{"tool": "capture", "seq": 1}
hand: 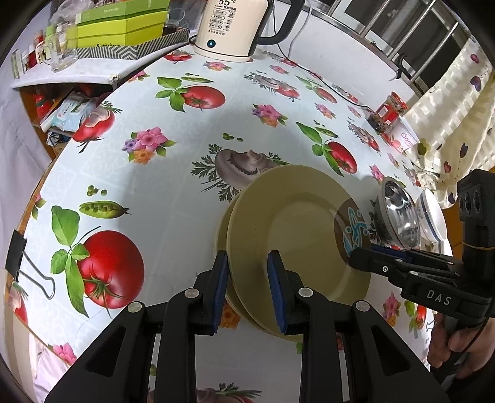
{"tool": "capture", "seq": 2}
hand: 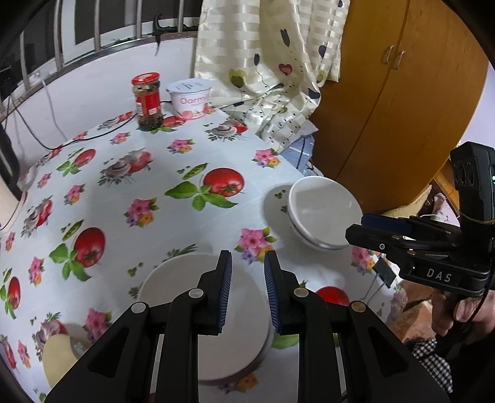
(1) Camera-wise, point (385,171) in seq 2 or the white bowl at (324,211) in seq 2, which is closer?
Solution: the white bowl at (324,211) in seq 2
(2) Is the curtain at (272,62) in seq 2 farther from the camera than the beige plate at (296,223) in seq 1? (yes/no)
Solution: yes
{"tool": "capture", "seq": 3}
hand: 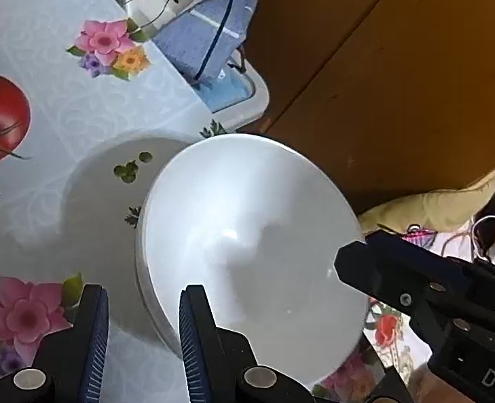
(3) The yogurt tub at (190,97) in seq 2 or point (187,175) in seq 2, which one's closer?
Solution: point (187,175) in seq 2
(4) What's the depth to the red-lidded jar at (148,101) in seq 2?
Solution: approximately 327 millimeters
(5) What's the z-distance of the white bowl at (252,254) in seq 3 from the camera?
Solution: approximately 198 millimeters
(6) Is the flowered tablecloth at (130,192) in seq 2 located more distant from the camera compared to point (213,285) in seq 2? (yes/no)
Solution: yes
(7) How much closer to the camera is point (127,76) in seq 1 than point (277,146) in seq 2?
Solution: 346 millimeters
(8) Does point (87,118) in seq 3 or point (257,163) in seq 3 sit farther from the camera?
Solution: point (87,118) in seq 3
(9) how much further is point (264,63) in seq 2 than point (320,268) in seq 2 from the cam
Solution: approximately 262 millimeters
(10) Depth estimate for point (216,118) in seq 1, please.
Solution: approximately 230 millimeters
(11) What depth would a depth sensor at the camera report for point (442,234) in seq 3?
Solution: approximately 843 millimeters
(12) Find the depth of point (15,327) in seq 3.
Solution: approximately 157 millimeters
